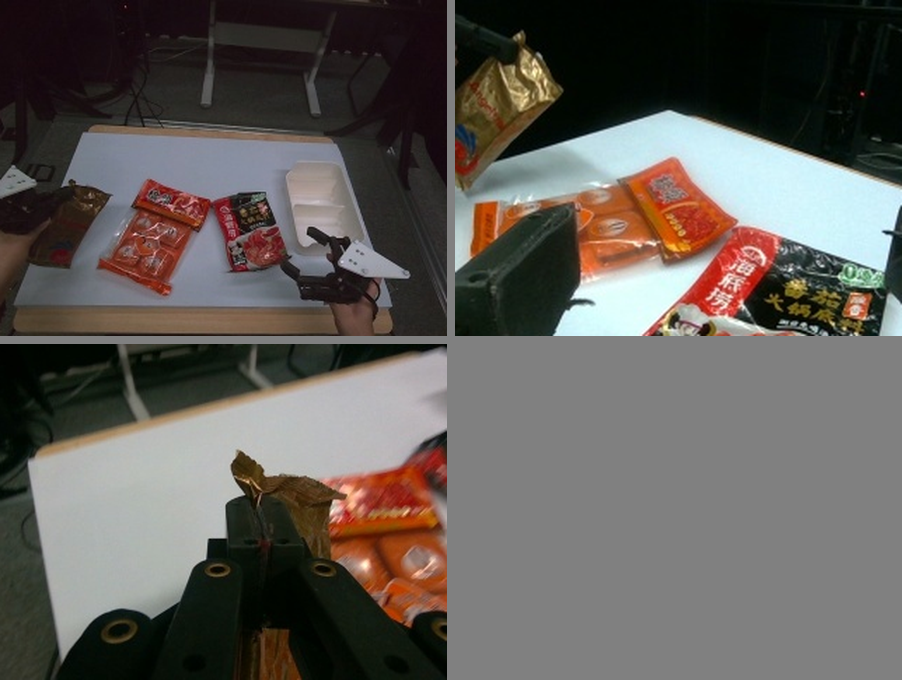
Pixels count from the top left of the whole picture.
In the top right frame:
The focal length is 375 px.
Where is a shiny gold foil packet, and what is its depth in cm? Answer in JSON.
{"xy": [488, 108], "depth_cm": 43.5}
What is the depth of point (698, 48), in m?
1.560
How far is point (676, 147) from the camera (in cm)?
61.2
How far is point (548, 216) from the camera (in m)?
0.085
